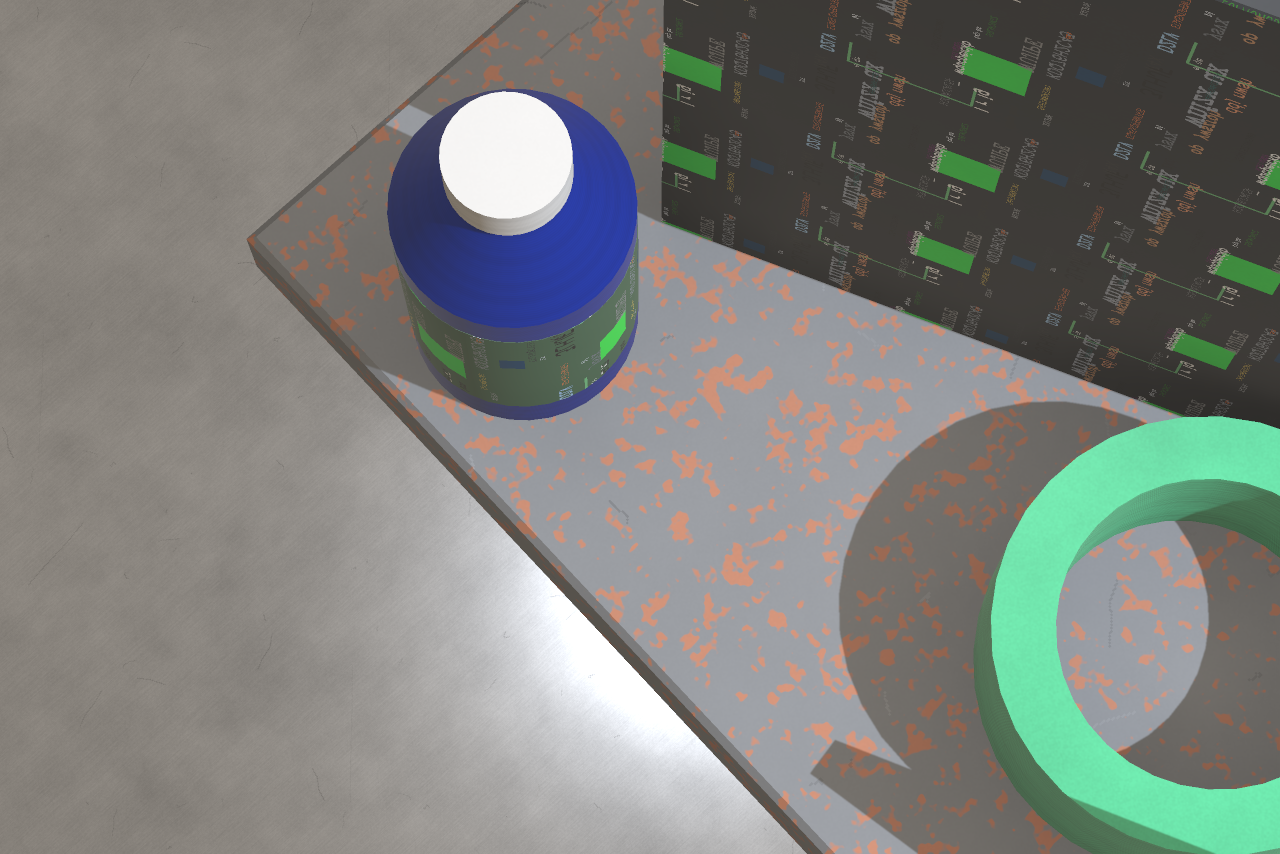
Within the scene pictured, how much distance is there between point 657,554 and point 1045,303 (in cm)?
12.0

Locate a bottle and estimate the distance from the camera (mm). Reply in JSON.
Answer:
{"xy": [517, 252], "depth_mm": 814}

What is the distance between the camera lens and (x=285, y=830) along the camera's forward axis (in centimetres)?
155.3

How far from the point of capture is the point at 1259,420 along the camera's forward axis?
894 mm

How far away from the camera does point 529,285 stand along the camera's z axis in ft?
2.696

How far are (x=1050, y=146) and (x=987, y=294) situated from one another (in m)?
0.120

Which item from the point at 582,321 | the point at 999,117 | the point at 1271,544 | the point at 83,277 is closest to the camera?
the point at 999,117

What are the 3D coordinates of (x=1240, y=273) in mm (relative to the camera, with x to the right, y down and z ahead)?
(134, -34, 796)

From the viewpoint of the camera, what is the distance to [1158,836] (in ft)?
2.768

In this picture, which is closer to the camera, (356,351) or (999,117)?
(999,117)

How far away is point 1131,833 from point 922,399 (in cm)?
13.5

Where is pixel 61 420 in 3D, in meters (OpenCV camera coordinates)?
(-0.260, -0.003, 1.597)

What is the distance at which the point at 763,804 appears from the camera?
3.010 ft

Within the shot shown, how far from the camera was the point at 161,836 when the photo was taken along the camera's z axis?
155.2 centimetres

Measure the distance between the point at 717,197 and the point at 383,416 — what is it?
2.366ft

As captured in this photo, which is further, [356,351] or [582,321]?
[356,351]

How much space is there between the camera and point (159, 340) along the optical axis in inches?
63.22

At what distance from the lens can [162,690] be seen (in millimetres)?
1568
